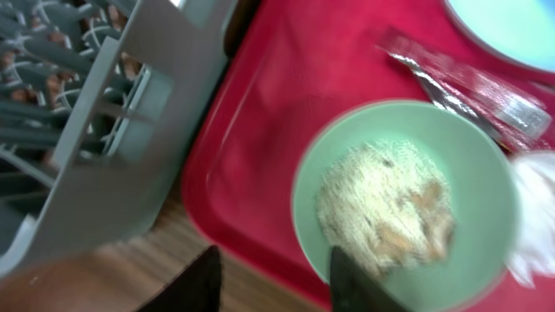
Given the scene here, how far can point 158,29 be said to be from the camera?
14.4cm

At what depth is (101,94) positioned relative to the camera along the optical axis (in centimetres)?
13.0

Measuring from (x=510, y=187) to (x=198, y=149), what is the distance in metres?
0.193

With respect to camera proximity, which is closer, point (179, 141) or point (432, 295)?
point (432, 295)

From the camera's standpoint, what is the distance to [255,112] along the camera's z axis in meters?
0.219

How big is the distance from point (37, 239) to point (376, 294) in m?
0.162

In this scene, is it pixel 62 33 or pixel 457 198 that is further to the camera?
pixel 62 33

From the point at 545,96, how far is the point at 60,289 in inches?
15.70

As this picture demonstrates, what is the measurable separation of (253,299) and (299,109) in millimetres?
150

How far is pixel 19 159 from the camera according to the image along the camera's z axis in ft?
0.734

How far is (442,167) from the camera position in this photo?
0.188 metres

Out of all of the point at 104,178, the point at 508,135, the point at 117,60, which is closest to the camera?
the point at 117,60

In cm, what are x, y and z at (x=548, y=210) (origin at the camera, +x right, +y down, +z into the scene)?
(15.0, 3.0, 15.3)

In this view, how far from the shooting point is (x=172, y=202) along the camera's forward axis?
0.230m

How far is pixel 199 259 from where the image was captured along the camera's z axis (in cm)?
8.0

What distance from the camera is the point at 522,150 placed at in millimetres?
185

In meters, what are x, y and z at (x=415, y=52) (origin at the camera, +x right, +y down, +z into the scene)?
(0.092, -0.067, 0.183)

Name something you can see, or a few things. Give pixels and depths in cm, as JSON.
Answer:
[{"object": "red wrapper", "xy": [468, 82], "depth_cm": 18.2}, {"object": "pale green bowl", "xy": [308, 185], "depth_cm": 18.4}]
